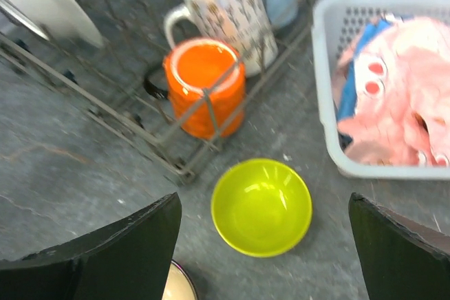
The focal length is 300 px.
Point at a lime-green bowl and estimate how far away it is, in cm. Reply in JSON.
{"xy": [261, 199], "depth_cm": 38.2}
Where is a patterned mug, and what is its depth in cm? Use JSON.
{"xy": [231, 20], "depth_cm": 33.9}
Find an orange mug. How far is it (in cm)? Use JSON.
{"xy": [203, 58], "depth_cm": 31.4}
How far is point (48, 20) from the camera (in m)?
0.336
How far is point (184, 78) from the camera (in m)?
0.301
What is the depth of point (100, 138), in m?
0.421
